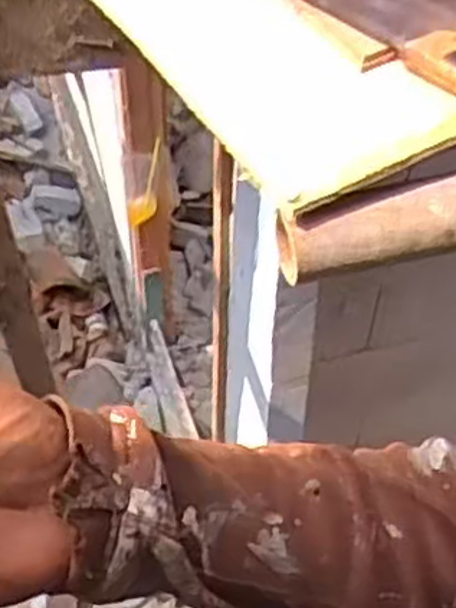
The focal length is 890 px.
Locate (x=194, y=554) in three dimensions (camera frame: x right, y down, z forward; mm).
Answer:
(-13, 96, 334)

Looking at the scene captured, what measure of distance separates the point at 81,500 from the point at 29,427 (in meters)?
0.03

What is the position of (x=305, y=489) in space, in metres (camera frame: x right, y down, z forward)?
(0.031, 0.075, 0.353)

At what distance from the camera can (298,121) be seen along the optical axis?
0.98 meters

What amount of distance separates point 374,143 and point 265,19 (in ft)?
0.78

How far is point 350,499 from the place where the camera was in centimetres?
35.6

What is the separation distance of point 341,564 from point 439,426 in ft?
6.30

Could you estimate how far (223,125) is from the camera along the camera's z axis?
99.5 centimetres

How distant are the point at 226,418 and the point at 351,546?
157.3 centimetres

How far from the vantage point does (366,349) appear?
194.8 cm

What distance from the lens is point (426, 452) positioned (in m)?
0.39

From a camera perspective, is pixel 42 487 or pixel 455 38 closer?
pixel 42 487

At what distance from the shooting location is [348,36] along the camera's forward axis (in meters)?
0.80

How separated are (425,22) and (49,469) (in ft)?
1.86

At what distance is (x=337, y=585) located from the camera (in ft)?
1.15

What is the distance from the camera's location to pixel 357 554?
0.35 m

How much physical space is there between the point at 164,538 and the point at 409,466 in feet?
0.39

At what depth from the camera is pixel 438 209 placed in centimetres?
70.4

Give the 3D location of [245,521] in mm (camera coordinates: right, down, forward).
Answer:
(7, 84, 339)
